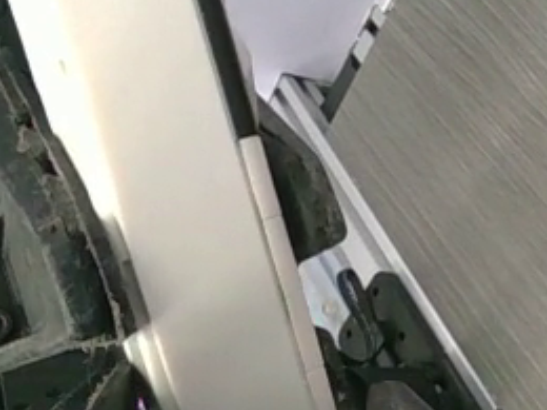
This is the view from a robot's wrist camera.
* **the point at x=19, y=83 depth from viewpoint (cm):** 14.7
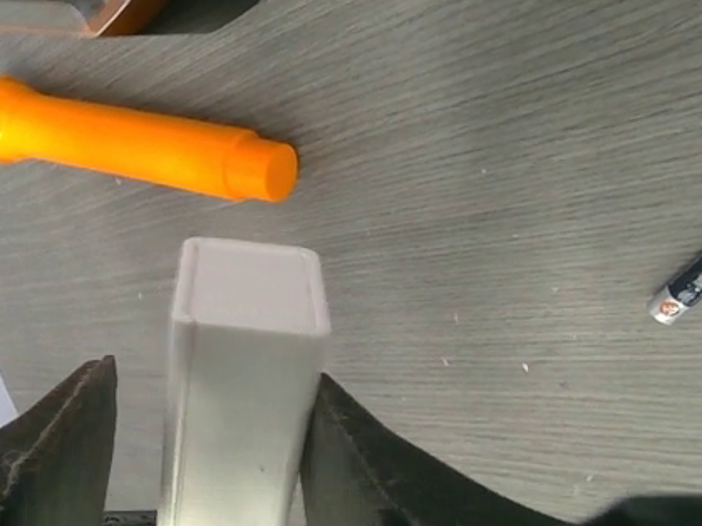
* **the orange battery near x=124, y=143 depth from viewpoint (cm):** 33.5
